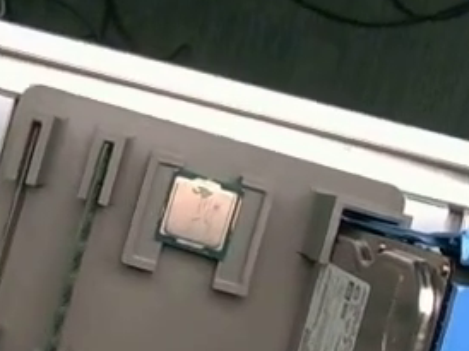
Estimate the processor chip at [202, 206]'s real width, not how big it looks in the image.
Roughly 0.034 m.
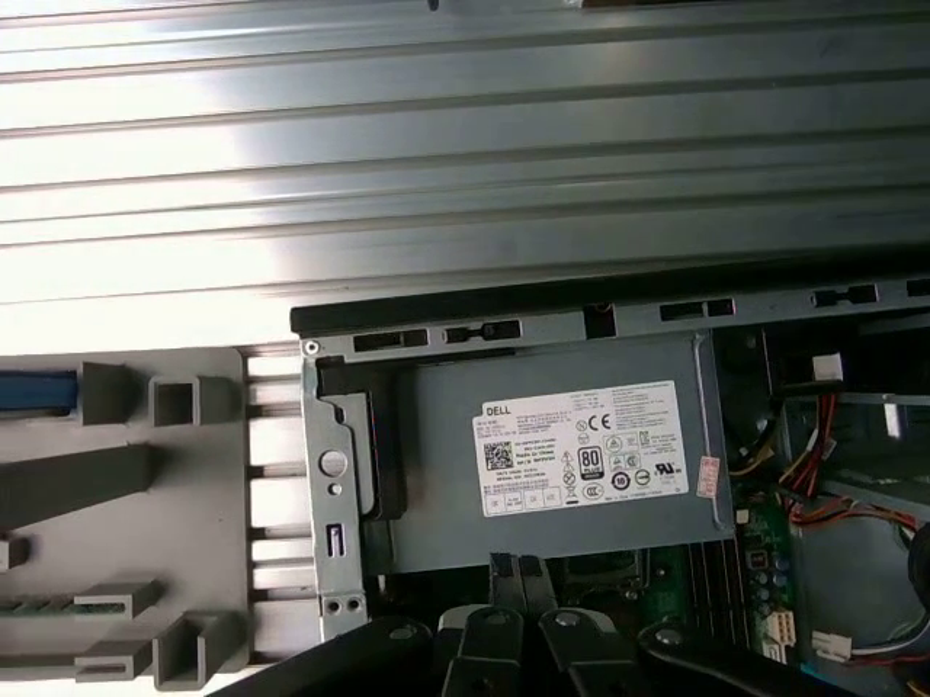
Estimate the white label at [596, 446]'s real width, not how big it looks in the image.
Roughly 0.042 m.
